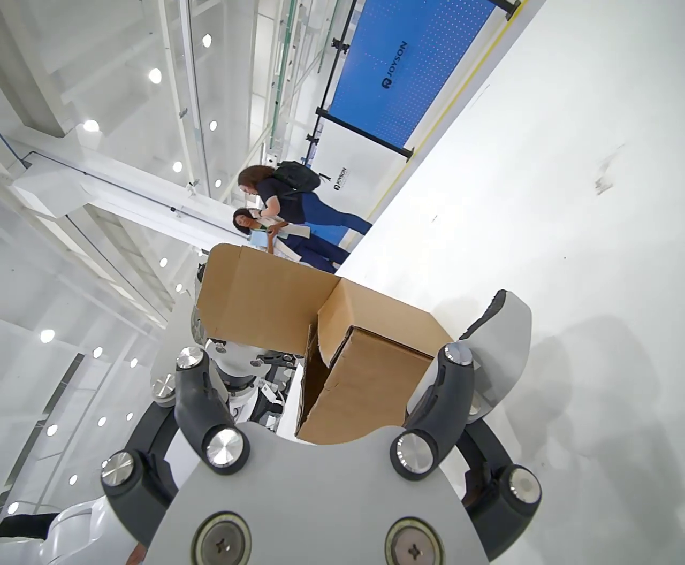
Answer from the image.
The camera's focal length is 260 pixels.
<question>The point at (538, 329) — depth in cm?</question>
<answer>11.8</answer>
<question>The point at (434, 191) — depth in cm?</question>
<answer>29.6</answer>
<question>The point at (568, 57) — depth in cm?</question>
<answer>14.8</answer>
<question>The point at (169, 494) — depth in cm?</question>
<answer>6.4</answer>
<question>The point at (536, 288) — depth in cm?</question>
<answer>12.6</answer>
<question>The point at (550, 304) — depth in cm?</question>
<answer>11.6</answer>
